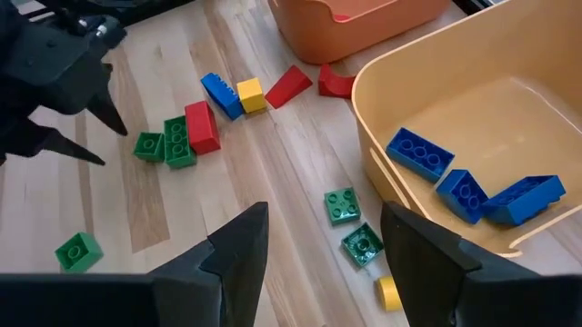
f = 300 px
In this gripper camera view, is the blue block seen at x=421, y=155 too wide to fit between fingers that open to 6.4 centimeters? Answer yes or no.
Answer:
No.
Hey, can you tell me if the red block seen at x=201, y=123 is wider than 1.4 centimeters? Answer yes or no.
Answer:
Yes.
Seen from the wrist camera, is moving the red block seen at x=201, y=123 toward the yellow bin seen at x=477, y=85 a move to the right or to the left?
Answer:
right
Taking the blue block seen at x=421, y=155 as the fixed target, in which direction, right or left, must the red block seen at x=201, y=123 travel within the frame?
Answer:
right
